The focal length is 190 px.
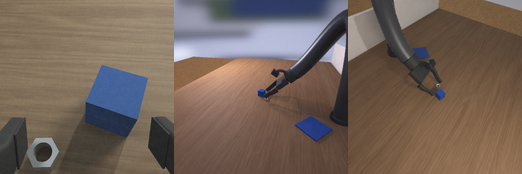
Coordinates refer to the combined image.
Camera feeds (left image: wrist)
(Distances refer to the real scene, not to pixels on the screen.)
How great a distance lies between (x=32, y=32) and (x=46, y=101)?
0.091 meters

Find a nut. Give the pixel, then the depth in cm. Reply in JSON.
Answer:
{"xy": [36, 148], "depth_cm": 12.9}

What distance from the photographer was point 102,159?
0.133 m

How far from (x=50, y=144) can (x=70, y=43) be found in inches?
4.34

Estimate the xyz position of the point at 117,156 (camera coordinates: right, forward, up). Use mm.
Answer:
(22, 135, -49)

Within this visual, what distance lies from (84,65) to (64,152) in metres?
0.083

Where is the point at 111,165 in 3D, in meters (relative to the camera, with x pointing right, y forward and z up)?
(0.017, 0.131, -0.054)

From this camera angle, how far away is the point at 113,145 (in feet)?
0.456

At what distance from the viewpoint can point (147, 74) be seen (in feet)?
0.576

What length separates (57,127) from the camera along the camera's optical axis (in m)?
0.145

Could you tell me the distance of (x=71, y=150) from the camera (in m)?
0.136

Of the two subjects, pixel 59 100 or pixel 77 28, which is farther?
pixel 77 28

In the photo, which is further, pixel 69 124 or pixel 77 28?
pixel 77 28

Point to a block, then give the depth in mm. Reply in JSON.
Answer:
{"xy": [115, 100], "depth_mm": 122}

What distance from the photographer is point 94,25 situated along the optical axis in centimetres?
21.2

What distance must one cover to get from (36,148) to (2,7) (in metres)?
0.190

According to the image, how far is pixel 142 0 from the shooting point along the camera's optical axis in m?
0.239

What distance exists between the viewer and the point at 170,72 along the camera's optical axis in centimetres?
17.7
